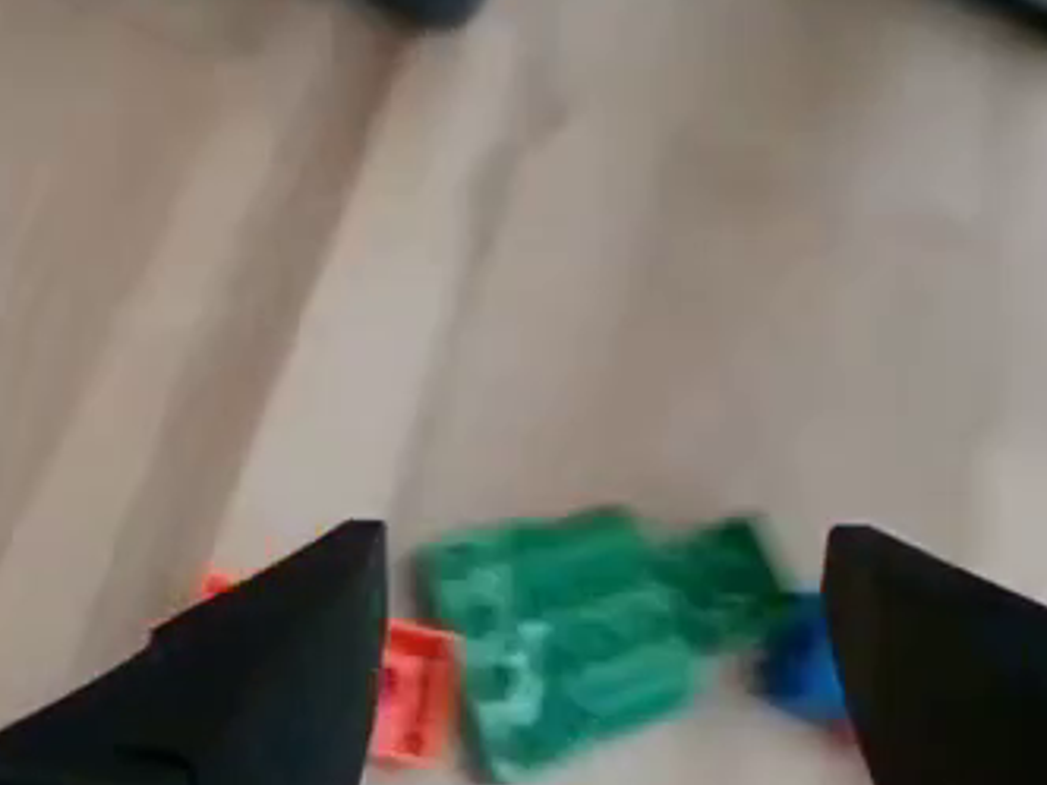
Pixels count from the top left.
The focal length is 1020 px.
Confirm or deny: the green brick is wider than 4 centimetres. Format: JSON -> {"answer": true}
